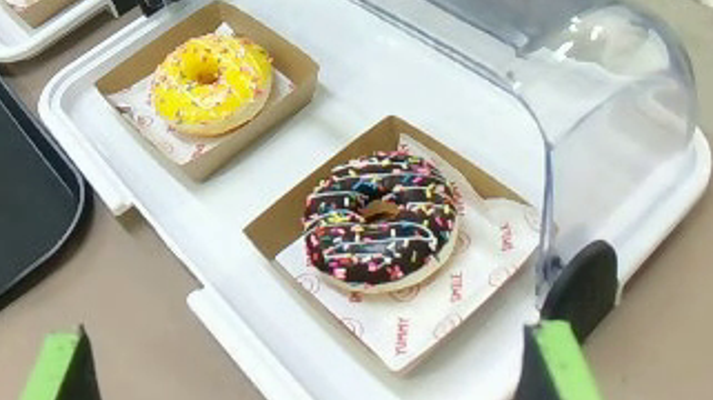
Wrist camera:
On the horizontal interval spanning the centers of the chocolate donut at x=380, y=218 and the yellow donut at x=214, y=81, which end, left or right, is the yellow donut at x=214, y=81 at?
left

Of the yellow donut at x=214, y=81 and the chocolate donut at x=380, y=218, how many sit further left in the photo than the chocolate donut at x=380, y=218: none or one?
one

